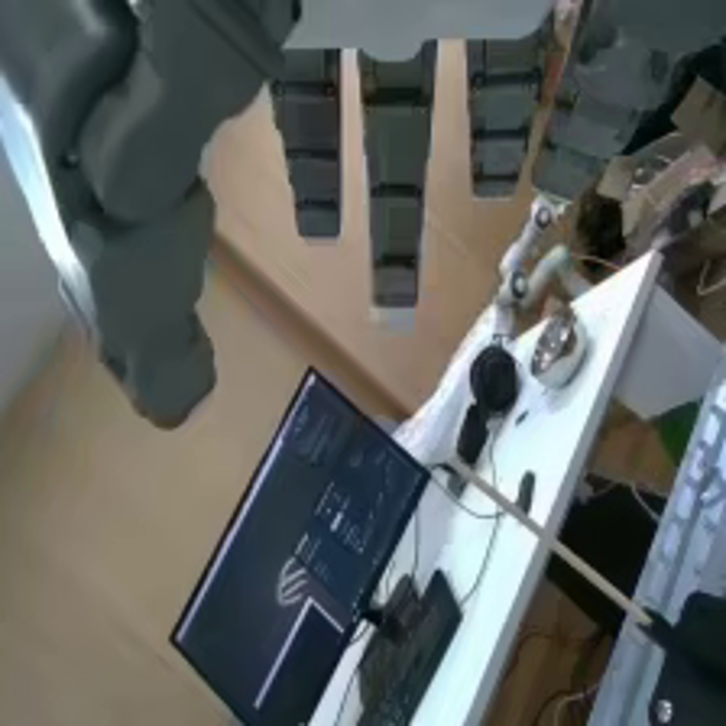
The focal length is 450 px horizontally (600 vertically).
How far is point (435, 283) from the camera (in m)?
2.751
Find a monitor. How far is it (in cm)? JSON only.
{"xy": [283, 594], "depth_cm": 95.8}
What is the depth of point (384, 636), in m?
0.951
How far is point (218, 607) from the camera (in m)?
0.967
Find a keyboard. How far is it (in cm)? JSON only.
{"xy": [397, 675], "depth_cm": 80.5}
